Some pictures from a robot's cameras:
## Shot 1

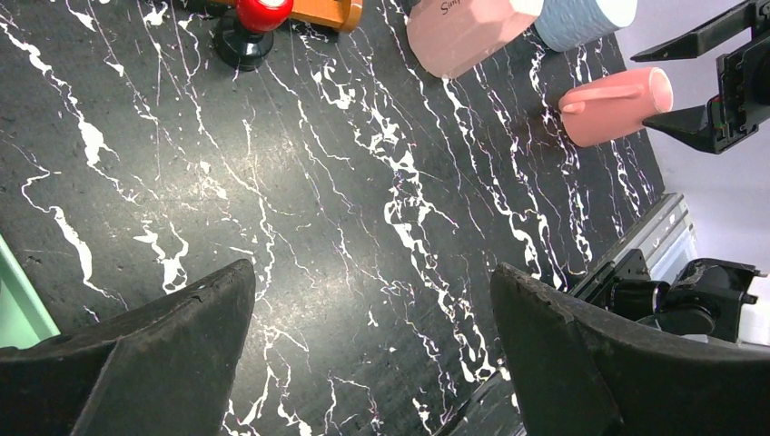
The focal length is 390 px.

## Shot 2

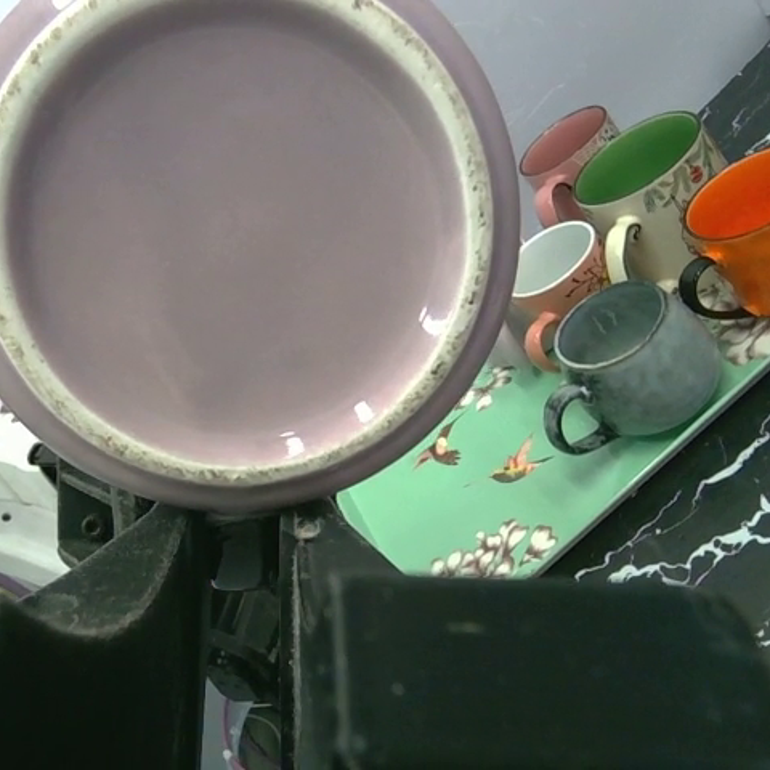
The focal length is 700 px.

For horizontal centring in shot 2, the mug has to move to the left.
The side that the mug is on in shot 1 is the right.
